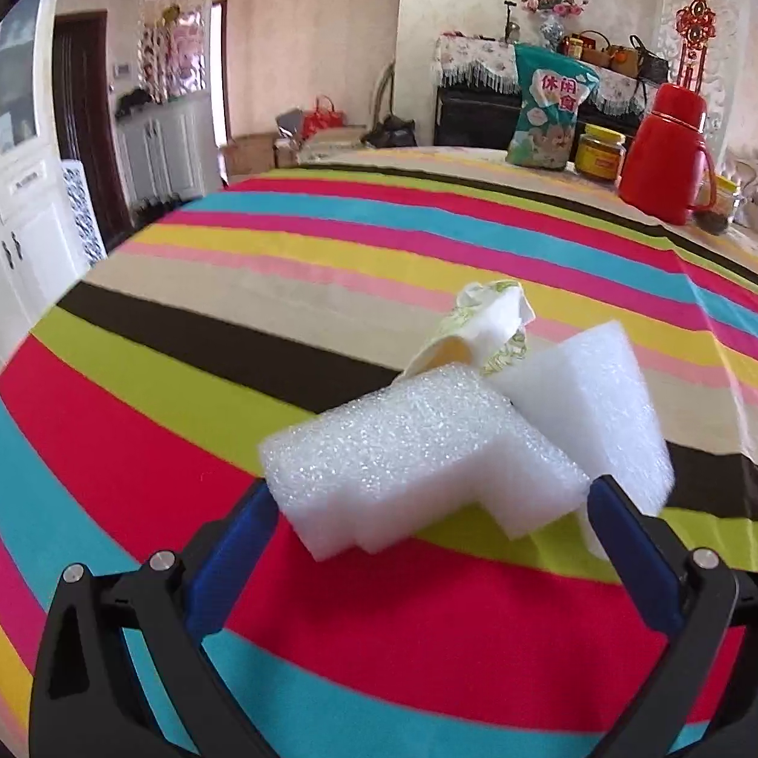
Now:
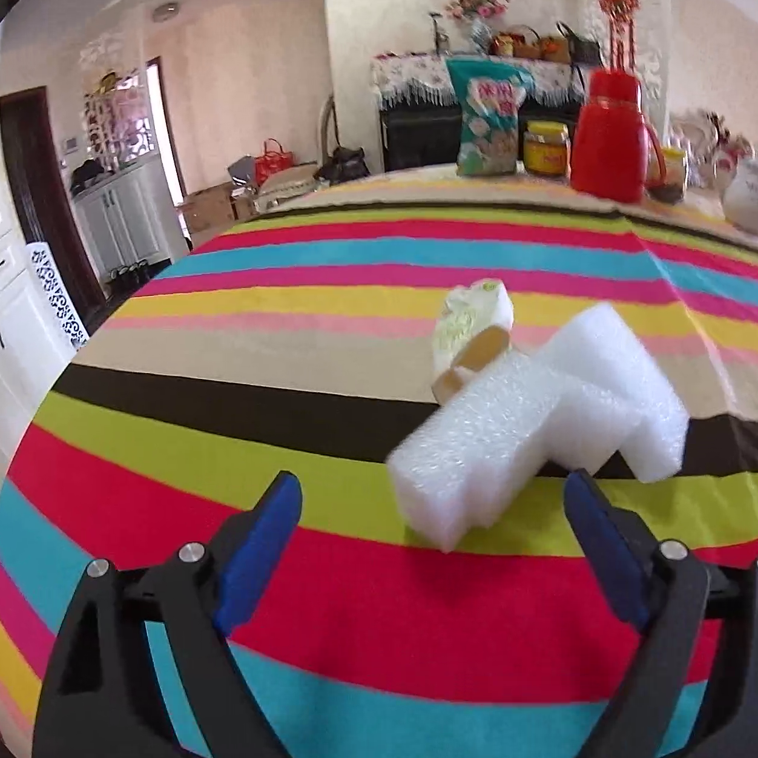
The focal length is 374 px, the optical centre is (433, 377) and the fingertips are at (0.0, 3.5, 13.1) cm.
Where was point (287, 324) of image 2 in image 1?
[303, 274]
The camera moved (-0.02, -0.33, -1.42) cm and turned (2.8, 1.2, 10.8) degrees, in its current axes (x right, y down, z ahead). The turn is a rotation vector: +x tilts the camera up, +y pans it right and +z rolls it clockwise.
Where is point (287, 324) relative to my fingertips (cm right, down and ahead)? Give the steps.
In image 1: (303, 274)
Lens distortion: small
Without the rotation = (303, 274) rotated by (-2.8, -1.2, -10.8) degrees = (280, 319)
Shift in x = 280 - 287 = -7 px, too small to triangulate
Depth by eye ~ 28.3 cm
Right of the camera ~ -11.8 cm
Down from the camera ~ -4.3 cm
From the fingertips = (right, down, depth) - fingertips = (-11.8, -4.3, 28.3) - (0.0, 3.5, 13.1) = (-11.8, -7.8, 15.2) cm
Between the fingers? no
